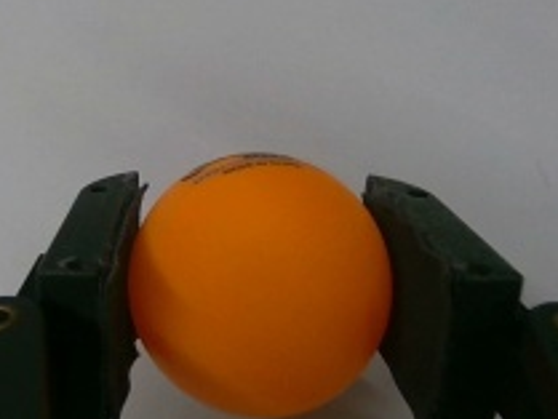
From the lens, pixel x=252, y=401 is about 7 centimetres away.
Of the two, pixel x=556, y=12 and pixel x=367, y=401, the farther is pixel x=556, y=12.
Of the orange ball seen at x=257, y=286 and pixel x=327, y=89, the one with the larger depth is pixel x=327, y=89.
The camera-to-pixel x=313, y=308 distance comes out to 7 centimetres.
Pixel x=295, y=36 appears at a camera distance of 17 centimetres.
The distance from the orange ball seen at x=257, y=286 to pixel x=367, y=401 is 6 centimetres.
